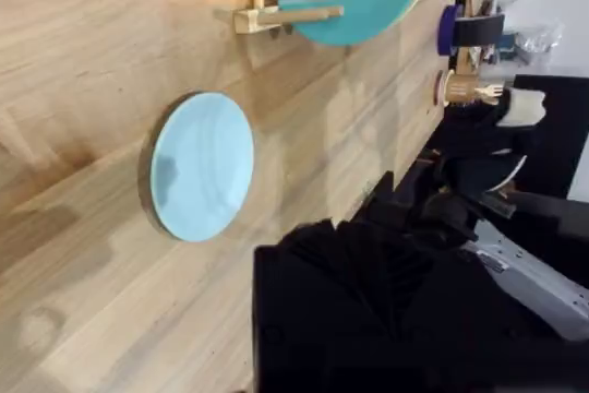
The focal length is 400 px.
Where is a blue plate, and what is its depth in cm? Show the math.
Location: (202, 159)
Opposite edges: (202, 94), (202, 240)
Size in pixels = 240 - 94 = 146 px
Physical size ≈ 11.3 cm
Depth = focal length * physical size / size in pixels = 400 * 11.3 / 146 = 31.0 cm
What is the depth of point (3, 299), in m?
0.210
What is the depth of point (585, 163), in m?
1.914
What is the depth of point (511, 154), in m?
1.583
